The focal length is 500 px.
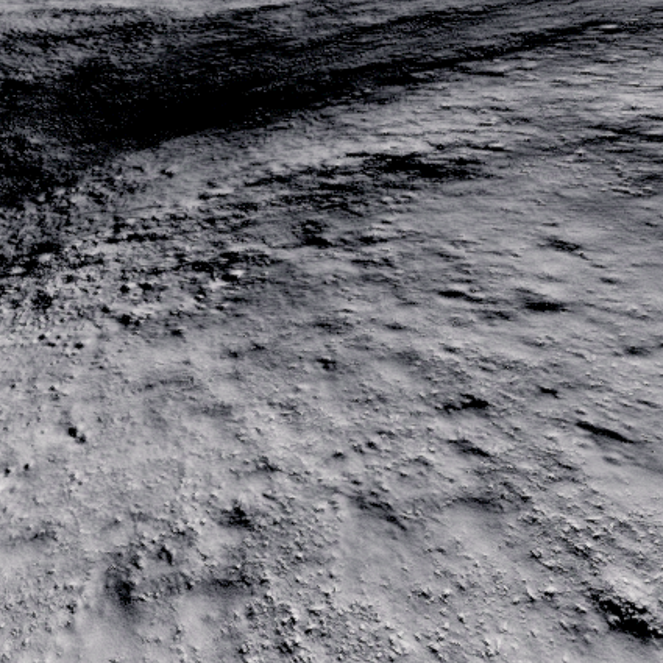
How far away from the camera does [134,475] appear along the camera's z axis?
1038cm

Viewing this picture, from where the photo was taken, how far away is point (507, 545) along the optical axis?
739 cm

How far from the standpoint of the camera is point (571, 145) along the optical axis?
62.5 feet

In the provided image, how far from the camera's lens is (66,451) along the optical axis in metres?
11.6

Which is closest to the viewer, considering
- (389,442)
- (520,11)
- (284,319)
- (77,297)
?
(389,442)

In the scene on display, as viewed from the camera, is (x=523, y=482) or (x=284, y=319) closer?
(x=523, y=482)

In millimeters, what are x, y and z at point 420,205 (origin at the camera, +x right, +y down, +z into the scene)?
(3327, -4763, 18159)

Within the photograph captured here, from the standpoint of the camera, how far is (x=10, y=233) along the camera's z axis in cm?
3131

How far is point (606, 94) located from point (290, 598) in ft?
84.0

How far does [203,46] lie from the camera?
56.3m

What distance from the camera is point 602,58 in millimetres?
27303

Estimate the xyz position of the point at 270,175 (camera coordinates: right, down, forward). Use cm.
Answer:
(-325, -845, 2619)

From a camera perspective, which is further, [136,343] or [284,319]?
[136,343]

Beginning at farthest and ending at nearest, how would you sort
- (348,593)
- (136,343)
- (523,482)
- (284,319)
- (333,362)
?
(136,343) > (284,319) > (333,362) > (523,482) > (348,593)

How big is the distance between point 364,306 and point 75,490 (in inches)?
306

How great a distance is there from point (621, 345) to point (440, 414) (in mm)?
4036

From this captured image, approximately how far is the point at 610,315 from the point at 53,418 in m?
13.4

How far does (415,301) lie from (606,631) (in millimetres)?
8255

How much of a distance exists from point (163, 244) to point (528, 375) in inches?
688

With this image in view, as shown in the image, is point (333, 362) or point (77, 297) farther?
point (77, 297)

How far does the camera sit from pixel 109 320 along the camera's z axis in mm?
17062

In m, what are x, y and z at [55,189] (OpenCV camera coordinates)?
(-20.27, -10.56, 36.39)

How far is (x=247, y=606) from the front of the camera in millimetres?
7580
